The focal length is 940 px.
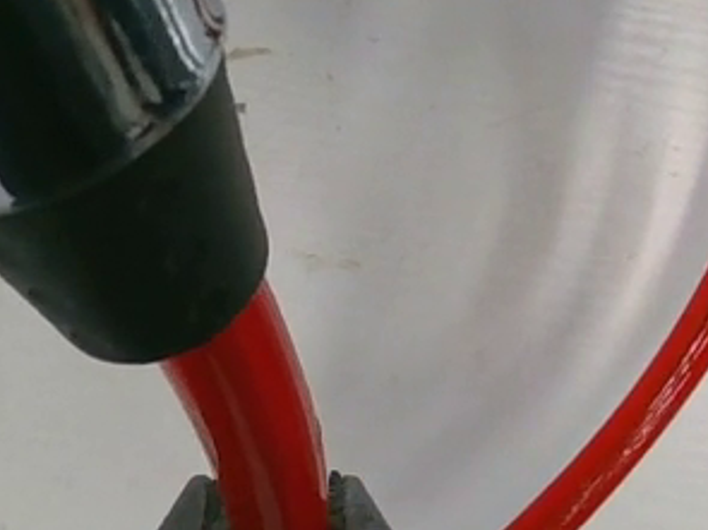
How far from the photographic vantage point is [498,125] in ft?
0.963

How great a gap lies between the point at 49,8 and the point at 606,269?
25.8cm

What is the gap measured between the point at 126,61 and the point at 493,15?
244mm

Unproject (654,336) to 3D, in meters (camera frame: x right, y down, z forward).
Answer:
(0.092, 0.023, 0.296)

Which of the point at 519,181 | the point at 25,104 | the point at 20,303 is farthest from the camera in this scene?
the point at 20,303

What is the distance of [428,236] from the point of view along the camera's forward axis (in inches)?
11.89

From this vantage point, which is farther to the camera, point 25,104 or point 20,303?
point 20,303

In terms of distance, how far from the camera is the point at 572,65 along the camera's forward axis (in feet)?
0.943

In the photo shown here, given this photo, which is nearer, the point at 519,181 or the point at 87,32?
the point at 87,32

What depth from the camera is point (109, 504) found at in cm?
33.7

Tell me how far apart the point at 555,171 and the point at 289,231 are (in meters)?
0.085

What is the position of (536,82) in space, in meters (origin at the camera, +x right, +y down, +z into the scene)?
(0.053, -0.053, 0.290)

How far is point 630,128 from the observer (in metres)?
0.288

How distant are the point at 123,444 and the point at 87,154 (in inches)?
11.42

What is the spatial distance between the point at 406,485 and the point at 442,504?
0.045ft

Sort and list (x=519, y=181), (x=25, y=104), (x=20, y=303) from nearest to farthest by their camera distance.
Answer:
1. (x=25, y=104)
2. (x=519, y=181)
3. (x=20, y=303)

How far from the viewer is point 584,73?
11.32 inches

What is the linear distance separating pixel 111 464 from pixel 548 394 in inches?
6.17

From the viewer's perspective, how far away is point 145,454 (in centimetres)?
33.1

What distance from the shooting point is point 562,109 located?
11.42 inches

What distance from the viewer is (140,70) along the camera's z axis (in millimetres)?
59

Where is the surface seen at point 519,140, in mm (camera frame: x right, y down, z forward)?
(49, -37, 293)

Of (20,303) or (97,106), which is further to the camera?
(20,303)
